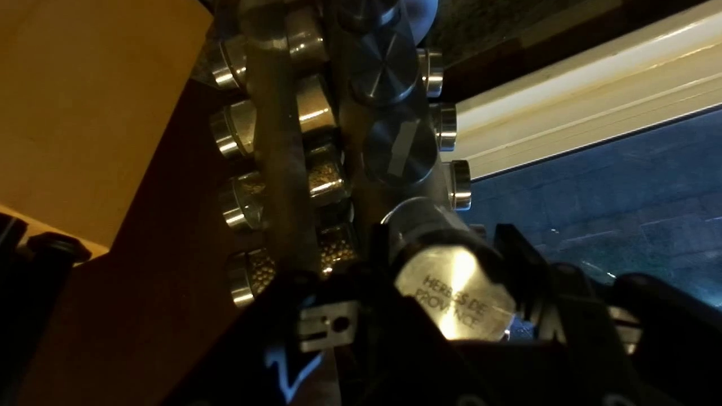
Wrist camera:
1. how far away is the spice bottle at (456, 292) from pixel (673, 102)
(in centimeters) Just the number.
40.9
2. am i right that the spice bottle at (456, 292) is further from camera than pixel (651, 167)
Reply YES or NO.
NO
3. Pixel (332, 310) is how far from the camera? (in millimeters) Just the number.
117
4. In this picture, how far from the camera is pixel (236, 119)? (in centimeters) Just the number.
29.4
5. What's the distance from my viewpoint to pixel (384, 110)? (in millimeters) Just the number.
258
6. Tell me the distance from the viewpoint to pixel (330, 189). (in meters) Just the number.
0.290
